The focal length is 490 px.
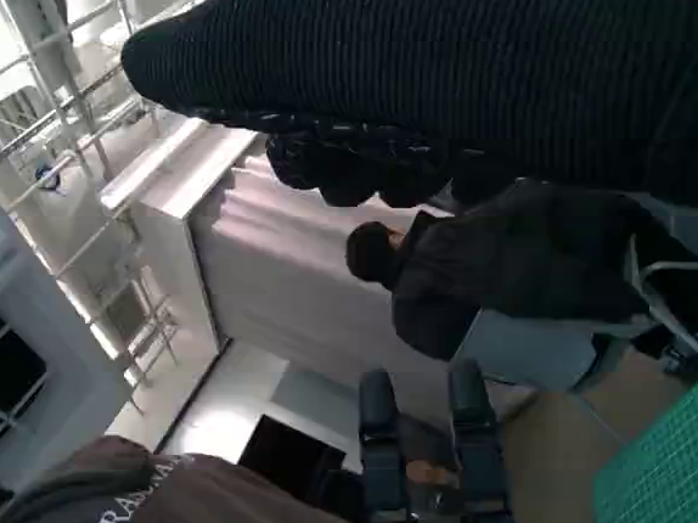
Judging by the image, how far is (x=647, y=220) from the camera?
1.544 meters

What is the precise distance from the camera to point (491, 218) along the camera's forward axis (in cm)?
132.0

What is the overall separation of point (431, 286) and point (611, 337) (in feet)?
1.653

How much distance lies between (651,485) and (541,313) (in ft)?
2.640

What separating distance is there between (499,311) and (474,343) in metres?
0.146

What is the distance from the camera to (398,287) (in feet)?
5.049

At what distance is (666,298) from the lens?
1.540 m

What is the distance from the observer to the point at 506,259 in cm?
125.2

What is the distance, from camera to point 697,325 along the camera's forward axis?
4.940 feet

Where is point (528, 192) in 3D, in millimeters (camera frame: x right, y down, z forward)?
(484, -186, 1318)

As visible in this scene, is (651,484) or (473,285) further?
(473,285)

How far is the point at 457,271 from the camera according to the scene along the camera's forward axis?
52.32 inches

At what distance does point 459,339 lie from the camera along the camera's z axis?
142.1cm

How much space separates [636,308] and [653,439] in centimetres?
82.6

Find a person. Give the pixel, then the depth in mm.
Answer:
(482, 280), 1272 mm

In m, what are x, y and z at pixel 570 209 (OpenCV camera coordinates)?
(0.579, -0.135, 1.273)

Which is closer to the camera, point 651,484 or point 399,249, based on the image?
point 651,484
